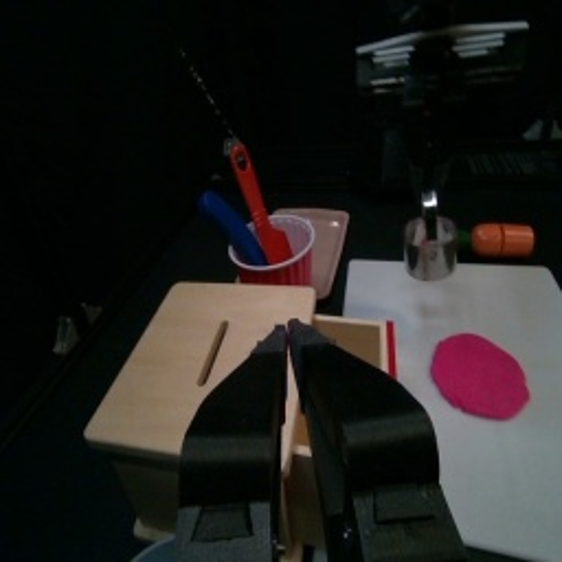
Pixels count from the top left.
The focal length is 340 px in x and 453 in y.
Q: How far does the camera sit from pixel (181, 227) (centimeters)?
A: Around 73.1 centimeters.
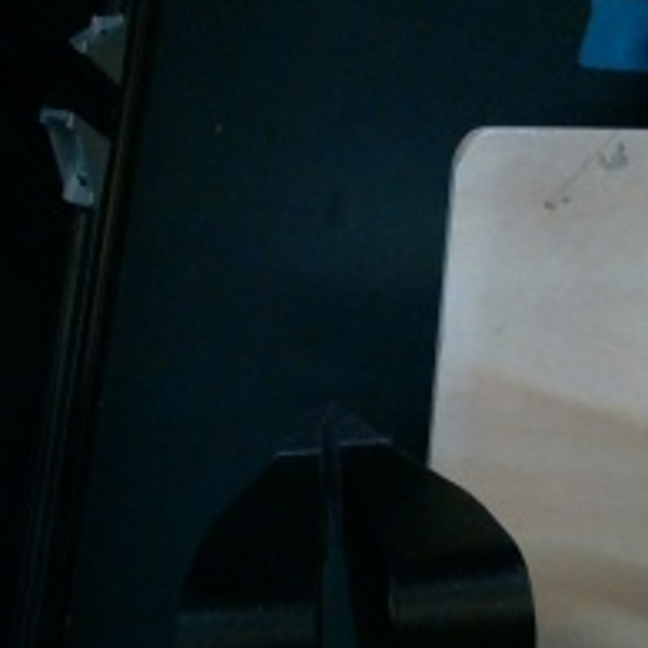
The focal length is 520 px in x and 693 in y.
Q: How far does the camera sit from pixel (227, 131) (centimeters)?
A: Around 32.1 centimeters.
